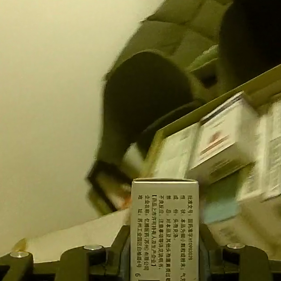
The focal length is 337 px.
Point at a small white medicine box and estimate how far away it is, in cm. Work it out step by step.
Position in the image: (165, 247)
Edges: (130, 250), (199, 250)
Size in pixels = 199 - 130 = 69 px
Real size ~ 2.3 cm
Distance from the camera = focal length * real size / size in pixels = 337 * 2.3 / 69 = 11.2 cm
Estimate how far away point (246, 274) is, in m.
0.080
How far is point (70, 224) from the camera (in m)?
1.114
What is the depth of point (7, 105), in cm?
107.0
